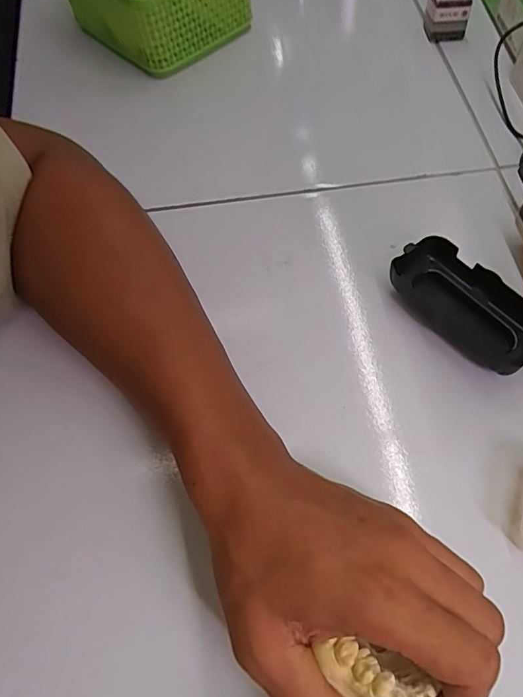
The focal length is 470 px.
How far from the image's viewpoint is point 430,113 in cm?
87.9

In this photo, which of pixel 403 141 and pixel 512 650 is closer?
pixel 512 650

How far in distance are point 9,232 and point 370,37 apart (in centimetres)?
67.9

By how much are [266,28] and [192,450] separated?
1.914 feet

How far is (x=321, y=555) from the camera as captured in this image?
18.8 cm

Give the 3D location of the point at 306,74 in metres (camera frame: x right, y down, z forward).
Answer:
(0.076, -0.403, 0.734)

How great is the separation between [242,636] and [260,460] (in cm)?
7.7

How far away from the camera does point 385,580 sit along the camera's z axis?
176 mm

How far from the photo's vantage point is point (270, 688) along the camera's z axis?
0.608 ft

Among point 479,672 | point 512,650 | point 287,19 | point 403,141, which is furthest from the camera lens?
point 403,141

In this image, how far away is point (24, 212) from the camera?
0.955 feet

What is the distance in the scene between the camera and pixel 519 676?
210 millimetres

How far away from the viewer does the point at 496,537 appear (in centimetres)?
24.4

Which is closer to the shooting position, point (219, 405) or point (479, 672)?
point (479, 672)

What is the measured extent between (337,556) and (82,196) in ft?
0.80

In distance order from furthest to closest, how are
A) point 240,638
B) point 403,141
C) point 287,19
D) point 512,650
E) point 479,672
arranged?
1. point 403,141
2. point 287,19
3. point 512,650
4. point 240,638
5. point 479,672

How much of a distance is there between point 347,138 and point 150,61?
48.9 cm

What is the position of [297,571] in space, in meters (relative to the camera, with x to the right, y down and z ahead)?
(0.016, 0.094, 0.187)

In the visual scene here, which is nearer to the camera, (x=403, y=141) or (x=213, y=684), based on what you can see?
(x=213, y=684)

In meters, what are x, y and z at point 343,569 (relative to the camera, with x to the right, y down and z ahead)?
(0.035, 0.092, 0.182)

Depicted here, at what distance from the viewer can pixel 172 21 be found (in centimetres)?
44.9

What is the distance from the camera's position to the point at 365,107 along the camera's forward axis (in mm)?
837

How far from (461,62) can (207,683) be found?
0.59 m
